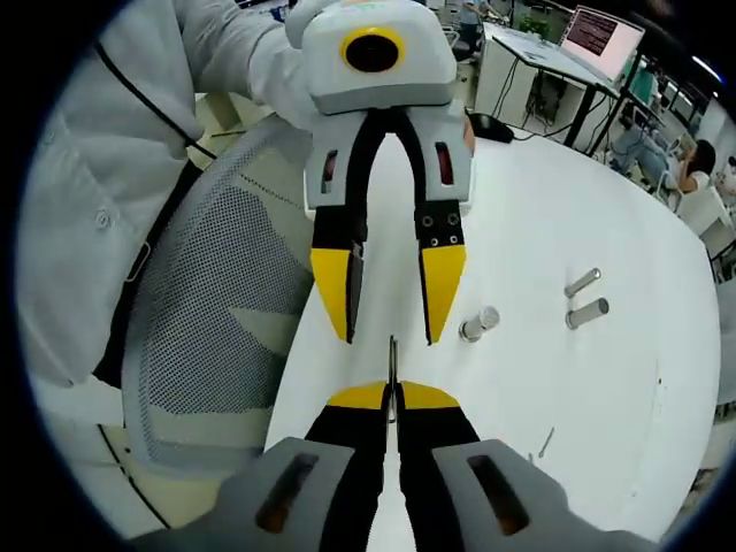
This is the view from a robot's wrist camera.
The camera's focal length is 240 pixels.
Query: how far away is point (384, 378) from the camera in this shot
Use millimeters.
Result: Close to 235 millimeters.
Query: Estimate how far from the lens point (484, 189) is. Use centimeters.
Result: Depth: 32.2 centimeters.
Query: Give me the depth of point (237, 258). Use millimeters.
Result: Point (237, 258) sits about 243 millimeters away.
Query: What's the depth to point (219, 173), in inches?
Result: 7.6 inches from the camera.
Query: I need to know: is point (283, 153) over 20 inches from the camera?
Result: no
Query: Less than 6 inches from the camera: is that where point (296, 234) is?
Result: no
